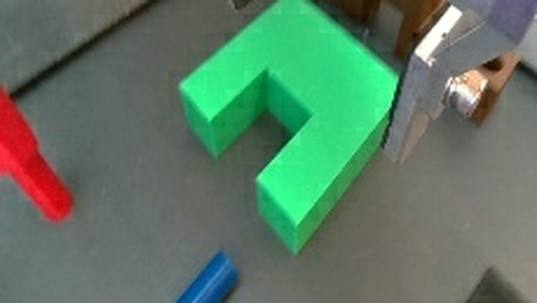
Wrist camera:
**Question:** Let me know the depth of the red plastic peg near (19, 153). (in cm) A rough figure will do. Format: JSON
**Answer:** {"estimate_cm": 17}

